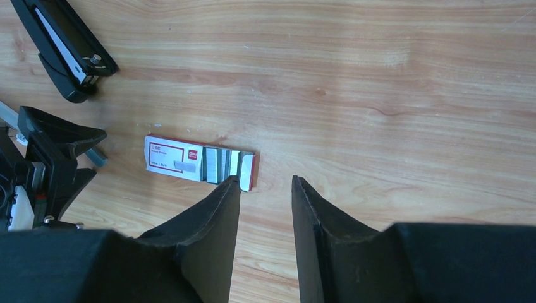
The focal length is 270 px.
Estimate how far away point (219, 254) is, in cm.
8.8
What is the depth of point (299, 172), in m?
0.262
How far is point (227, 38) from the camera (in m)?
0.258
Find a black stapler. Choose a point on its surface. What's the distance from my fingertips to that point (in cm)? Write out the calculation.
Where the fingertips would meet: pixel (254, 182), depth ≈ 14.9 cm
Black stapler: pixel (77, 60), depth ≈ 28.0 cm
Ahead = object depth − fingertip depth = 28.0 − 14.9 = 13.1 cm
Right of the fingertips ≈ -19.0 cm
Down from the fingertips ≈ -11.2 cm
Total distance = √(ahead² + right² + down²) = √(13.1² + (-19.0)² + (-11.2)²) = 25.7 cm
